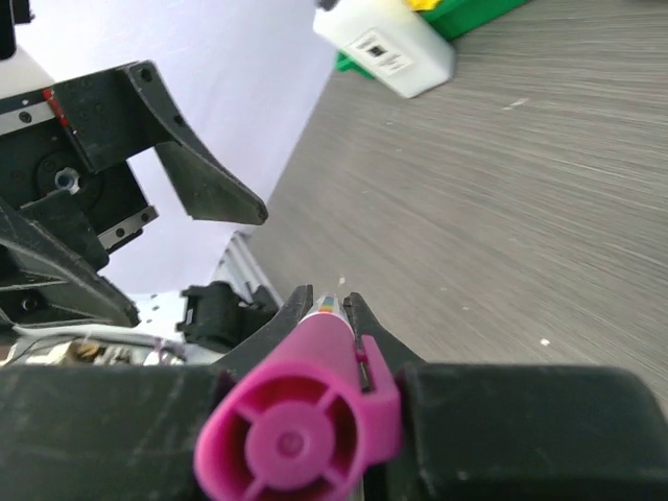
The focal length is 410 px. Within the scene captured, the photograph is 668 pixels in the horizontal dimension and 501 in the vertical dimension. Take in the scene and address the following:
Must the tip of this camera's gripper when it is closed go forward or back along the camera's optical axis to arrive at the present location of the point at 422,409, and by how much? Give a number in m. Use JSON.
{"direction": "back", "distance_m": 0.114}

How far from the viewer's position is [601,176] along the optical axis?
0.328m

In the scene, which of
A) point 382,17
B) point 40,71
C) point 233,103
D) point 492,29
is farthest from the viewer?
point 233,103

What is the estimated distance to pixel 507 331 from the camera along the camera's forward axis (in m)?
0.352

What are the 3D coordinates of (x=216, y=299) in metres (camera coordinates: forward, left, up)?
(0.554, 0.161, -0.066)

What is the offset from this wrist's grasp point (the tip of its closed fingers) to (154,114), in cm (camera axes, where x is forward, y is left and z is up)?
(9.3, 10.5, 9.9)

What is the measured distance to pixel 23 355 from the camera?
701 mm

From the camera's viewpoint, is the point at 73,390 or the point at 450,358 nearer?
the point at 73,390

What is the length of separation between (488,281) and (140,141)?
31.0 cm

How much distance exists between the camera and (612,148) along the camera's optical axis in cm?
32.7

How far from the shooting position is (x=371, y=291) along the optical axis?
499 mm

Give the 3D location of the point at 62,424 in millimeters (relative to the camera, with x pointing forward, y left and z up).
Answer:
(31, 21, -14)

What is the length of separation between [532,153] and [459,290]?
0.146 m

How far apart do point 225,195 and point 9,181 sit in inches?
4.39

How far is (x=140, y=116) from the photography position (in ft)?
0.819

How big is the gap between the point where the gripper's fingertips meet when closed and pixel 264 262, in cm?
60.4

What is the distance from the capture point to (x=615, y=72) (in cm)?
34.3

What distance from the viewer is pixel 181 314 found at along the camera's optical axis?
1.763 ft

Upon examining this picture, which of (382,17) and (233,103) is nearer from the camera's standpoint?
(382,17)

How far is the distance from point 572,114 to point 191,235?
70.1 centimetres

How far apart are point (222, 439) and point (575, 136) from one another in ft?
1.323

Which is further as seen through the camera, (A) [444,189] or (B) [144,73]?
(A) [444,189]

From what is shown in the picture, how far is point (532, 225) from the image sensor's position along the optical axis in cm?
36.2

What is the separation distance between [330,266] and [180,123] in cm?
35.7

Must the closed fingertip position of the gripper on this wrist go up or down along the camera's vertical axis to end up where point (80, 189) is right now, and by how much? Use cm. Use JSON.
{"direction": "up", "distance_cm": 5.4}

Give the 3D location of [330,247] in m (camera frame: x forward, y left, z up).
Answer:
(0.594, 0.007, 0.003)

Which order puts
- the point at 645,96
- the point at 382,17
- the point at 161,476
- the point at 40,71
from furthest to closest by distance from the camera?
the point at 382,17 > the point at 645,96 > the point at 40,71 > the point at 161,476
